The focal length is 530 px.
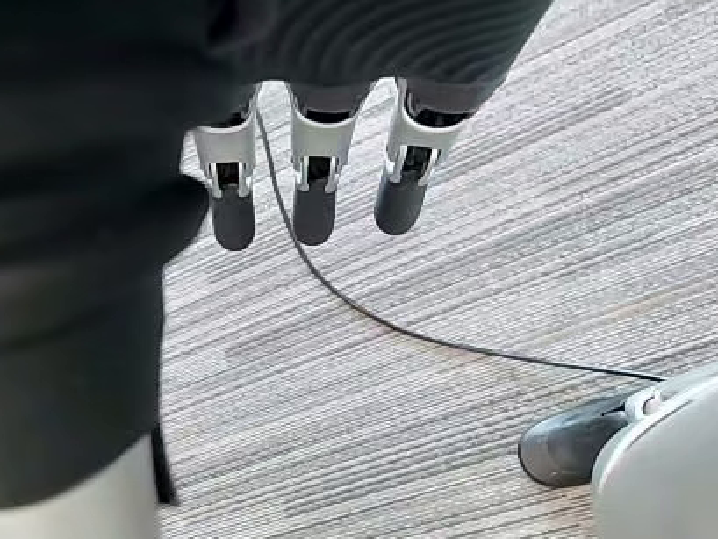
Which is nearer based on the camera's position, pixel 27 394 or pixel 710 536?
pixel 27 394

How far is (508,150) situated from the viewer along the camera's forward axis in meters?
0.593

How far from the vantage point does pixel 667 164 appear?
1.842 feet

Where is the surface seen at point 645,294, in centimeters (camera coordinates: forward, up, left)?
(54.7, -2.3, -26.3)

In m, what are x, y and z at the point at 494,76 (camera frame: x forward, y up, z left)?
(0.092, 0.031, -0.022)

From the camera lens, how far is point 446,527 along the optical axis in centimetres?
55.2

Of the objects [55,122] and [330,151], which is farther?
[330,151]

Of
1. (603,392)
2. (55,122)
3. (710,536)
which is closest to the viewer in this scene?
(55,122)

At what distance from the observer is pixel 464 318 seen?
577mm

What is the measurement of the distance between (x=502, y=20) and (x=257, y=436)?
0.603 metres

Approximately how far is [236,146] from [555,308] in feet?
1.595

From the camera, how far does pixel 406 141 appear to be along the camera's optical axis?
0.137 metres

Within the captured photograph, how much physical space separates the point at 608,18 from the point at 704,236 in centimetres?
24.0

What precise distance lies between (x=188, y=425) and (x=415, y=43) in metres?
0.649

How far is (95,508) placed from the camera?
0.056m

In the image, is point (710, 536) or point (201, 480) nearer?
point (710, 536)

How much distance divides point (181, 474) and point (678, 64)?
696mm

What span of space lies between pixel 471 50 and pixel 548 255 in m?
0.518

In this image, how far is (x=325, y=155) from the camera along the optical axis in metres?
0.149

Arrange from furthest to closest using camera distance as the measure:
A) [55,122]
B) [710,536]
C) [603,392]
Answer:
[603,392] > [710,536] > [55,122]

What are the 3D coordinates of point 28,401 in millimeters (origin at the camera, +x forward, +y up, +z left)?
(49, -13, 33)

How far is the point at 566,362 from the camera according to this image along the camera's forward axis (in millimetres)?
550

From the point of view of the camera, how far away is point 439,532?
55.3 cm
